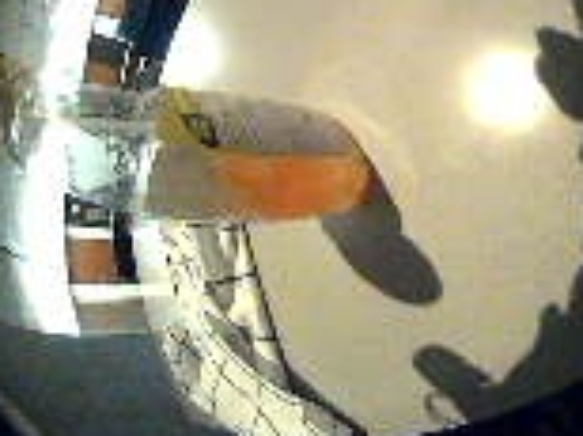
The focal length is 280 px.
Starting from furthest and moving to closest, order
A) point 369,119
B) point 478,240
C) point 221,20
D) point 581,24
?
1. point 221,20
2. point 369,119
3. point 478,240
4. point 581,24

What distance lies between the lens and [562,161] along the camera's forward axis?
0.233ft

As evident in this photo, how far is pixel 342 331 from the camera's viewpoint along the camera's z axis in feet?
0.628

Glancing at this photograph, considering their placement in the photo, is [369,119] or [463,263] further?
[369,119]

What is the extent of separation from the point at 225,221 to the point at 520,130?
12.4 cm

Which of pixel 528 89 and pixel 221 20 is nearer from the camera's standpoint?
pixel 528 89

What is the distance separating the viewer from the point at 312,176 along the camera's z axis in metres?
0.129

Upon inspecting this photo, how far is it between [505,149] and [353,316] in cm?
13.3

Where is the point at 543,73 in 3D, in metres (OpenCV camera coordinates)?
(0.093, -0.049, 0.068)

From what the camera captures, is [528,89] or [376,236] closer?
[528,89]

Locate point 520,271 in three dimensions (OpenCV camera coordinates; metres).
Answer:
(0.086, 0.029, 0.093)

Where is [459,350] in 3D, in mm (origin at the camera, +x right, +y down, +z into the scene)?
(71, 71, 124)

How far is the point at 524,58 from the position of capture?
2.85 inches

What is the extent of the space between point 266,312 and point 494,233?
21.1 cm

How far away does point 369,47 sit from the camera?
14.1 centimetres

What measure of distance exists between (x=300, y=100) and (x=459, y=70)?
0.408ft

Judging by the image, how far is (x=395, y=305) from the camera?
0.496 feet

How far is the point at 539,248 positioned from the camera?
85 mm

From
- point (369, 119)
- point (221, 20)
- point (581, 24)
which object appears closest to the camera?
point (581, 24)

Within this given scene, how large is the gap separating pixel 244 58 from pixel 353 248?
0.231m

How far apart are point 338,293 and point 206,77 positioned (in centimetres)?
34.9

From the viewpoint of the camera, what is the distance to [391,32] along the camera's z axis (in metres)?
0.126

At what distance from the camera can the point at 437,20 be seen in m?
0.102
